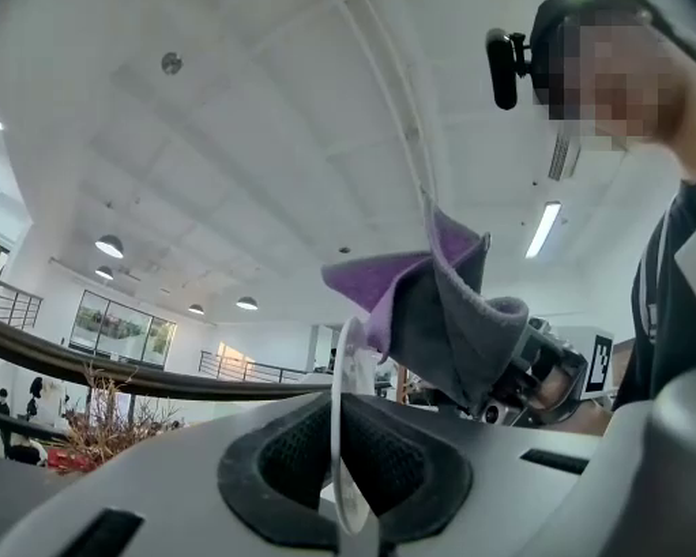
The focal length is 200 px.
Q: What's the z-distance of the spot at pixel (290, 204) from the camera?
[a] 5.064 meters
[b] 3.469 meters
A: [b] 3.469 meters
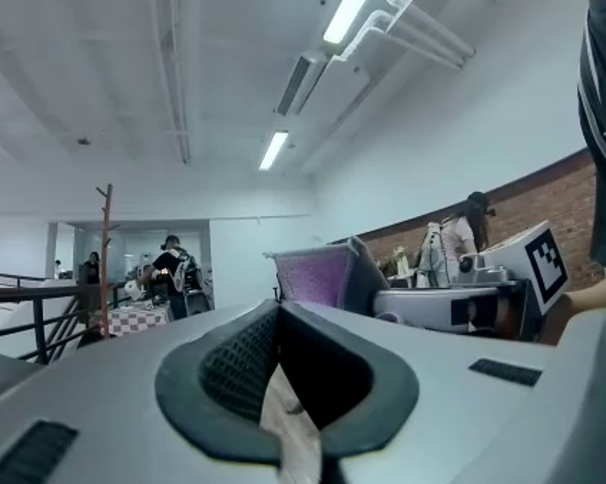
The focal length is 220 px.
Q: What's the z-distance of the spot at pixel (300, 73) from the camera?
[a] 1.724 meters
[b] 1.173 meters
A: [a] 1.724 meters
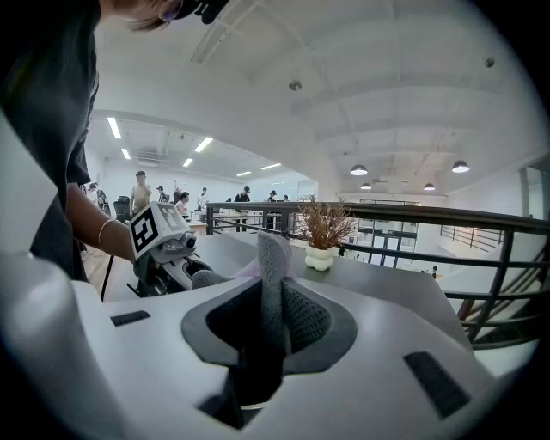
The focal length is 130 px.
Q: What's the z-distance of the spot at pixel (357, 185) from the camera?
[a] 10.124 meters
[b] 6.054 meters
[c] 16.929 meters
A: [b] 6.054 meters
